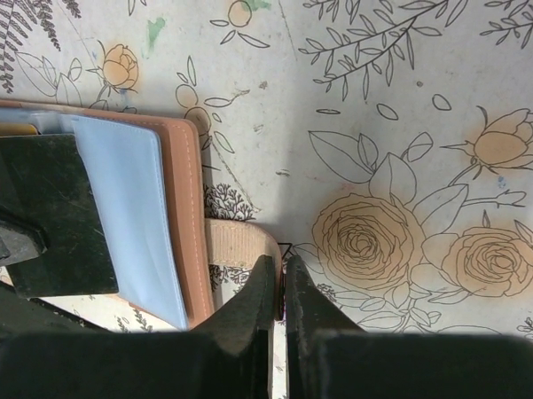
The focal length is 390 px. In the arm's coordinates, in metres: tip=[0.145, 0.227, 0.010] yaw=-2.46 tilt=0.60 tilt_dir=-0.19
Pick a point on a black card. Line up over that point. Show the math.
Black card: pixel (21, 170)
Going straight down, the gripper lands at: (287, 256)
Gap right in the picture ≈ -0.121 m
Gap up in the picture ≈ 0.027 m
Picture right, in the arm's axes = (cos(yaw), sin(yaw)) = (cos(-2.46), sin(-2.46)) = (-0.777, -0.630)
Picture up, in the arm's axes = (-sin(yaw), cos(yaw)) = (0.630, -0.777)
Move = gap right * picture right + gap up * picture up = -0.121 * (-0.777, -0.630) + 0.027 * (0.630, -0.777) = (0.111, 0.055) m
New position = tip + move = (0.145, 0.227) + (0.111, 0.055) = (0.256, 0.282) m
Distance to move = sqrt(0.111^2 + 0.055^2) = 0.124 m
Lined up already (within 0.02 m)? 0.124 >= 0.02, so no
